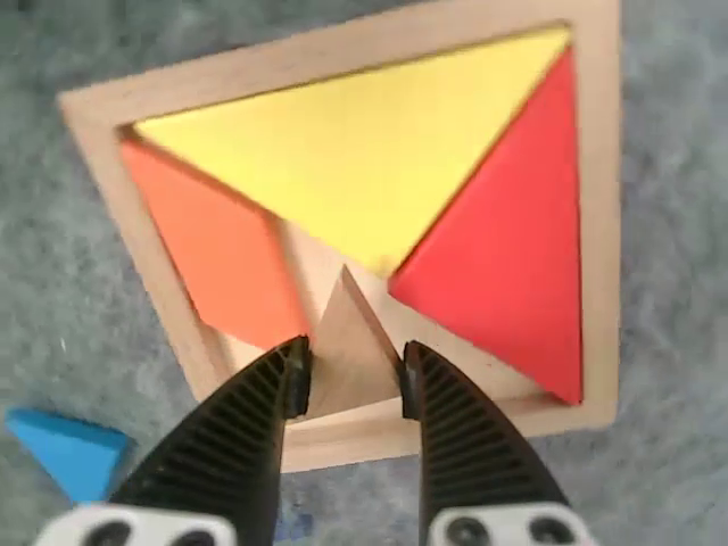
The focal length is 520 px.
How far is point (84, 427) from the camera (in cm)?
16.6
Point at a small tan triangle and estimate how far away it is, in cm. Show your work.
Position in the image: (355, 355)
Edge pixels: (313, 342), (395, 350)
Size in pixels = sqrt((395 - 313)^2 + (350 - 342)^2) = 82 px
Real size: about 2.0 cm
Depth = focal length * real size / size in pixels = 520 * 2.0 / 82 = 12.7 cm
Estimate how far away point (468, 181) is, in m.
0.128
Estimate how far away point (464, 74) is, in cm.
11.7
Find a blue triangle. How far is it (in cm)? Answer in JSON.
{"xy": [80, 452], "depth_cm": 16.3}
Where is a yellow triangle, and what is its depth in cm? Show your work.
Position in the image: (360, 156)
Edge pixels: (351, 74), (395, 268)
Size in pixels = sqrt((395 - 351)^2 + (268 - 74)^2) = 199 px
Real size: about 4.9 cm
Depth = focal length * real size / size in pixels = 520 * 4.9 / 199 = 12.8 cm
